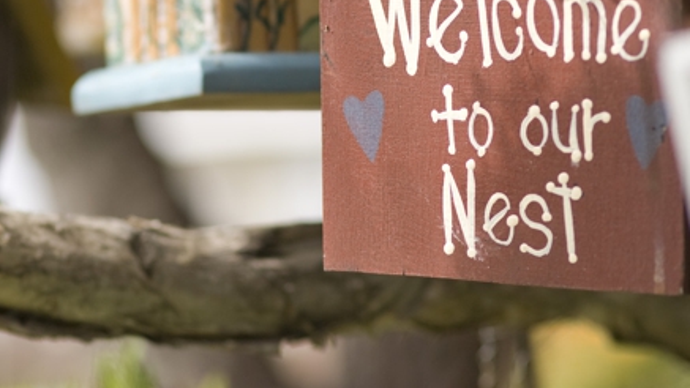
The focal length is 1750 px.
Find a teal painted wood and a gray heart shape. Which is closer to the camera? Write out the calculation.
Teal painted wood: pixel (202, 82), depth ≈ 92.7 cm
Gray heart shape: pixel (645, 128), depth ≈ 66.7 cm
Comparison: 66.7 < 92.7
Answer: gray heart shape
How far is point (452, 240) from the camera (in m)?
0.718
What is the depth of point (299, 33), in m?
0.969
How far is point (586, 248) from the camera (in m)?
0.681
